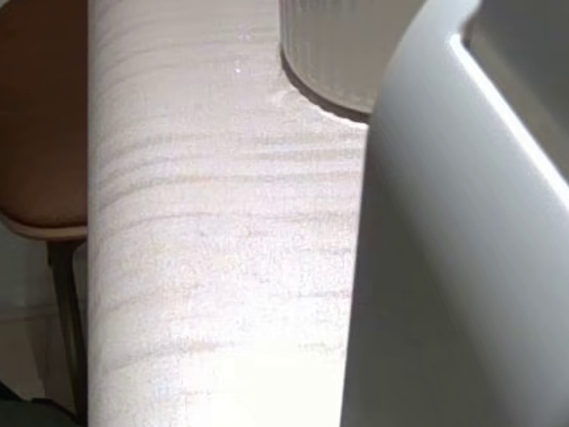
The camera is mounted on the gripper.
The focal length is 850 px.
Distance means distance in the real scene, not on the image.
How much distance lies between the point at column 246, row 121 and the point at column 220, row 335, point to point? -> Close to 10.3 cm.
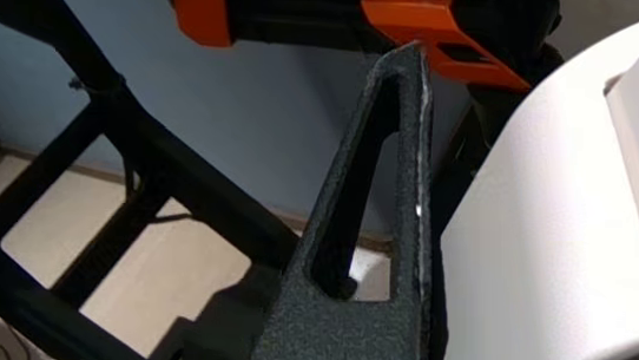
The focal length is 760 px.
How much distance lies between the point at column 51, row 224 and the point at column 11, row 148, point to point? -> Close to 39.4 cm.
